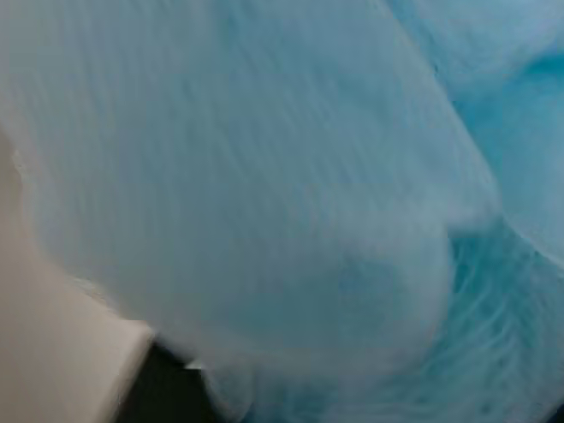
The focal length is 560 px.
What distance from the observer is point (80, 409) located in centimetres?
18.1

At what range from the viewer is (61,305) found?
0.550 ft

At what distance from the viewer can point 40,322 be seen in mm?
168

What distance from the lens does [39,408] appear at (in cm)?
17.8

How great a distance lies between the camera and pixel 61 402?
179mm
